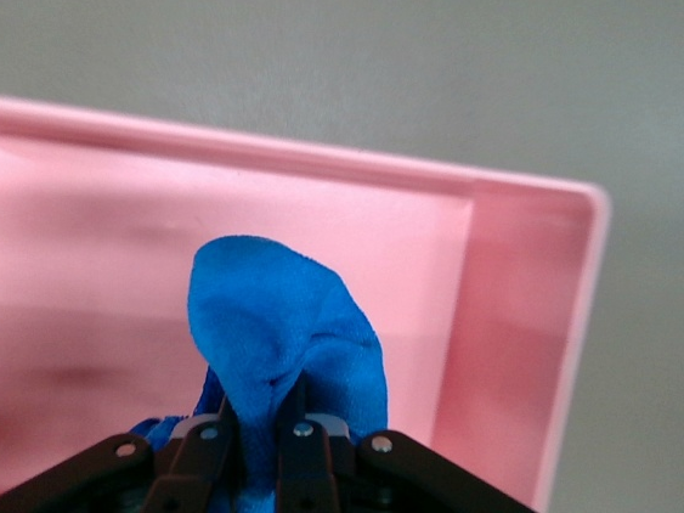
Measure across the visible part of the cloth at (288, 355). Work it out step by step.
Real size: about 5.6 cm
Endpoints: (202, 394), (367, 320)
Size in the image = sqrt((367 - 202)^2 + (394 - 320)^2) = 181 px
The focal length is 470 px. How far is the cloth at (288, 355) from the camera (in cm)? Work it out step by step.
Depth = focal length * real size / size in the image = 470 * 5.6 / 181 = 14.5 cm
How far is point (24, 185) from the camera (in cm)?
26.3
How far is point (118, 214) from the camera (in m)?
0.273
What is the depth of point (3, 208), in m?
0.263
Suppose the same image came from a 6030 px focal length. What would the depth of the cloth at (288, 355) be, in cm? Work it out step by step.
Depth = focal length * real size / size in the image = 6030 * 5.6 / 181 = 186.6 cm
